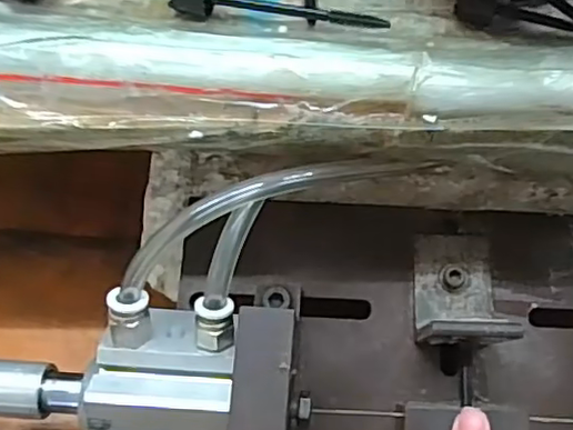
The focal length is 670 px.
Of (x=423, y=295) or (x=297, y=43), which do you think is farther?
(x=423, y=295)

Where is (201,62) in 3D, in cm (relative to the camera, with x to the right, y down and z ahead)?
(-3.0, -5.4, 24.1)

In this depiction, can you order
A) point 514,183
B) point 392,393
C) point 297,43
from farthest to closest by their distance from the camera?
1. point 514,183
2. point 392,393
3. point 297,43

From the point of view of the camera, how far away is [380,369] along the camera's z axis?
0.972 ft

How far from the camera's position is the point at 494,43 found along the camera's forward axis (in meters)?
0.254

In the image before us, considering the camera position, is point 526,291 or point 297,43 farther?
point 526,291

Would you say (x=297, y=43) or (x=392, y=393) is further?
(x=392, y=393)

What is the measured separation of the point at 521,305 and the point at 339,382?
0.297ft

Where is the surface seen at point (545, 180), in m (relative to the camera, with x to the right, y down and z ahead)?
(0.132, -0.017, 0.329)

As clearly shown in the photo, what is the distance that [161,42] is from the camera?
0.802ft

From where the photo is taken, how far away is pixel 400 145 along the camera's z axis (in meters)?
0.245

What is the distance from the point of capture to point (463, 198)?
329mm

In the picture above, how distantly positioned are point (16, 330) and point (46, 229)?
0.058 m

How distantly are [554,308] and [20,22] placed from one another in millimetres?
253

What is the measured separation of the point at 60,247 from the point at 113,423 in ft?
0.523

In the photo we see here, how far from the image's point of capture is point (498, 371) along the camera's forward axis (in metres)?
0.294

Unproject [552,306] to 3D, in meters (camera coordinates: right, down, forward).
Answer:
(0.123, 0.042, 0.299)

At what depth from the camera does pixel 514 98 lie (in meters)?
0.233

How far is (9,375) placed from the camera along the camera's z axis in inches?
10.48

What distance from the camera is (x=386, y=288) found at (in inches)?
12.02

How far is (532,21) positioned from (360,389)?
174 millimetres

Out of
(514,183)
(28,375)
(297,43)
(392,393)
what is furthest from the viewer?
(514,183)

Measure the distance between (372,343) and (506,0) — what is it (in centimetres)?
16.0
